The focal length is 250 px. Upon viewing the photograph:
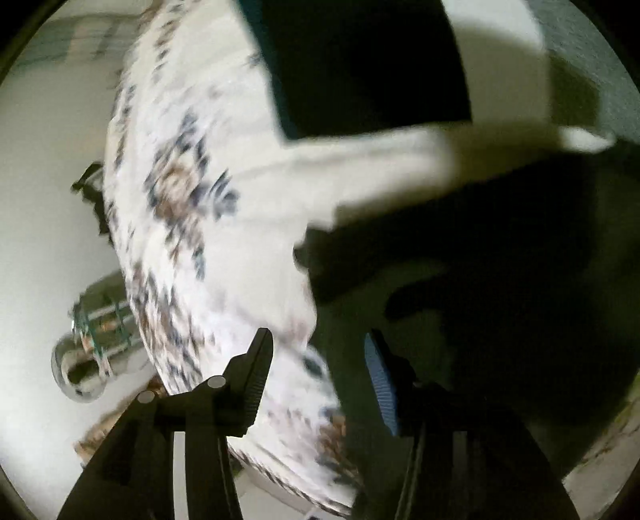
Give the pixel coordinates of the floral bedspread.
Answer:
(180, 200)

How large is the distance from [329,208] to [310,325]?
99 mm

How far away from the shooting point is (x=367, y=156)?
142 mm

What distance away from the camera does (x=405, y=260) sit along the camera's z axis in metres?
0.145

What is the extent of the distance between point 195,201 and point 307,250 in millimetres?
156

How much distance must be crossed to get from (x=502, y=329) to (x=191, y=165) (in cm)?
32.1

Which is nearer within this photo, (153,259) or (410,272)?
(410,272)

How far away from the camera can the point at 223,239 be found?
0.781ft

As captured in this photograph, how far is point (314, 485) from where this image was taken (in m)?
0.318

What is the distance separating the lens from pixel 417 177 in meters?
0.128

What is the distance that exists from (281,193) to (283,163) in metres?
0.024

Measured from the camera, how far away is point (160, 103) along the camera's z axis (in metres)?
0.257

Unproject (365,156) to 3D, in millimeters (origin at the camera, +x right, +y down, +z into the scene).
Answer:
(32, -74, 143)

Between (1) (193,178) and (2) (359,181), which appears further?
(1) (193,178)

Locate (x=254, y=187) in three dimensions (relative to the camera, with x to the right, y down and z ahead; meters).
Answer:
(-0.052, -0.074, 0.198)

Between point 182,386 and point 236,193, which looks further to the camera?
point 182,386

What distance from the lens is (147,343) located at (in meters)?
0.618

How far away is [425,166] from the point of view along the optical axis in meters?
0.124

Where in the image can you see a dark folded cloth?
(360,60)
